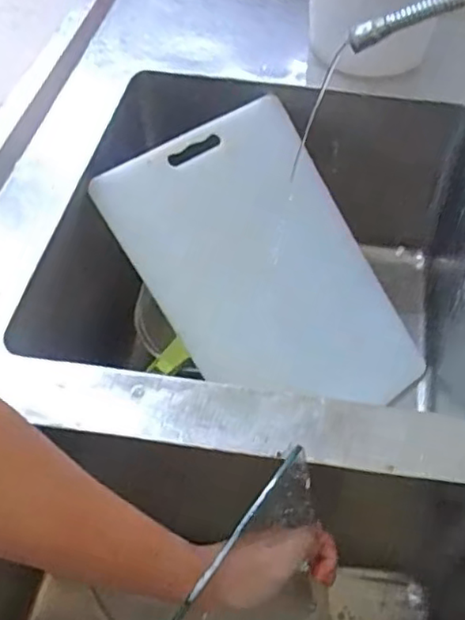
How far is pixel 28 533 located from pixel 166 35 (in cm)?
71.1

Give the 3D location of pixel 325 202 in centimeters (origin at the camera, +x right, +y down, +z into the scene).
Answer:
(12.3, -14.1, 79.9)

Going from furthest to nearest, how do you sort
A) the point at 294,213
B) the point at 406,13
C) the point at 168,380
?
the point at 294,213
the point at 168,380
the point at 406,13

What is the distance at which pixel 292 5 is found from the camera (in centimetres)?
92.9

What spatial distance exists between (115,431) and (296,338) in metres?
0.33

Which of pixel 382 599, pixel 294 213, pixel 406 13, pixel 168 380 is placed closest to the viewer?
pixel 406 13

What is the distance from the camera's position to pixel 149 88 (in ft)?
2.73

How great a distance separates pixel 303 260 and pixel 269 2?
1.475 feet

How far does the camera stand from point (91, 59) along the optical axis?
0.84m

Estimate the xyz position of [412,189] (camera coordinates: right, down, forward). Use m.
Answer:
(0.264, -0.177, 0.876)

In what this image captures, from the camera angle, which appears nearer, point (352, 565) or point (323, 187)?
point (352, 565)

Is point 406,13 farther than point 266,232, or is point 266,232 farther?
point 266,232

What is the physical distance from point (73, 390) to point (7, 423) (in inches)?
5.57

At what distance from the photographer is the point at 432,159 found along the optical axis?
32.34 inches

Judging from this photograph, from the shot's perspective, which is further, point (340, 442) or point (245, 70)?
point (245, 70)

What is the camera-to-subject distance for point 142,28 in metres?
0.88

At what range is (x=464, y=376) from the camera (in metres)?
0.89

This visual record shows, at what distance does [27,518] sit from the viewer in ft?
1.26

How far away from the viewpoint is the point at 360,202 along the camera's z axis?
3.040ft

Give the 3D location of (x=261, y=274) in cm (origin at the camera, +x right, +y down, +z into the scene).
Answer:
(3.8, -4.5, 77.2)

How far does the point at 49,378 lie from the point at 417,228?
24.44 inches

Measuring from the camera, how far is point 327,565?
20.74 inches

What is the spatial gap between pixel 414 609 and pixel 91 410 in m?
0.44
